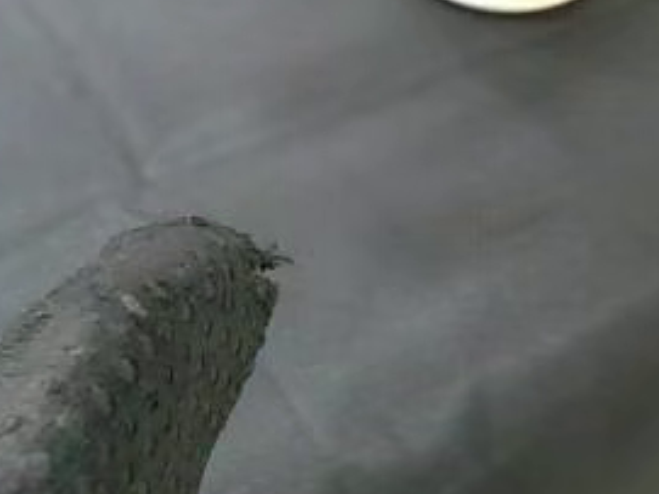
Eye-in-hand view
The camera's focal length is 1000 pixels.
[request] does the spot at pixel (424, 147) exceed 16 centimetres in distance from the camera
[reply] yes
[request] I want the one farther from the camera, the spot at pixel (18, 417) or the spot at pixel (232, 105).
[reply] the spot at pixel (232, 105)
[request] Is the spot at pixel (156, 47) at less than 40 centimetres from the camera?
[reply] yes
[request] The spot at pixel (229, 329) is how far from the camera?
[reply] 9.6 centimetres
[request] Give me the direct distance from the spot at pixel (424, 147) to the spot at pixel (142, 10).
[reply] 7.4 centimetres
